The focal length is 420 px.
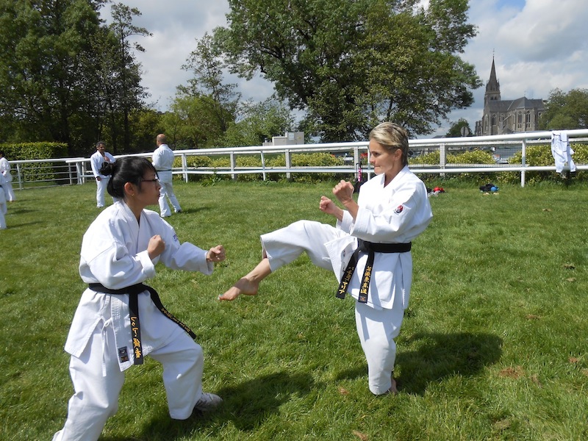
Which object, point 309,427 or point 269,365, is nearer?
point 309,427

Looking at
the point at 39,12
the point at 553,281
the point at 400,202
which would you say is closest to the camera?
the point at 400,202

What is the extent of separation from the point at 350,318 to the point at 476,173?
10673mm

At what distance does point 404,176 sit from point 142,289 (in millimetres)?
1907

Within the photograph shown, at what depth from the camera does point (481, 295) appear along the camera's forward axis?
4.71 m

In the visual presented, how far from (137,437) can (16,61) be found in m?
38.1

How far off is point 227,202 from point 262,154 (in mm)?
5170

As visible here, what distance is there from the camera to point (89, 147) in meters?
38.0

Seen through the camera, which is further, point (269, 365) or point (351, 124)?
point (351, 124)

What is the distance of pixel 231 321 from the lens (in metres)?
4.41

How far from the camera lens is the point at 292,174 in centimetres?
1670

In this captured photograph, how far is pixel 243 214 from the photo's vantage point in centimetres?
1012

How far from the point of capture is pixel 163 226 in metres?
2.99

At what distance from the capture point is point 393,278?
2.90 metres

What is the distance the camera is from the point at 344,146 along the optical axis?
15312 millimetres

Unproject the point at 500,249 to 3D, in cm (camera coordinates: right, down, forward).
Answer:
(307, 43, 630)

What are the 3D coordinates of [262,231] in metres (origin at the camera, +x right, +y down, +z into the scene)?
(-0.60, 0.22, 8.20)

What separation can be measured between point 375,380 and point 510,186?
1092 cm

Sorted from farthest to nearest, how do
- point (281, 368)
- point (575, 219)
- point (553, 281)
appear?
point (575, 219)
point (553, 281)
point (281, 368)

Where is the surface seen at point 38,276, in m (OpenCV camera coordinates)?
(-3.81, 0.84, 6.33)

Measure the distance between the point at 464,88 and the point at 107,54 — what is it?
3157 centimetres

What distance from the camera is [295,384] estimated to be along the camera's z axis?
331 centimetres

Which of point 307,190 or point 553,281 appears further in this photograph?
point 307,190
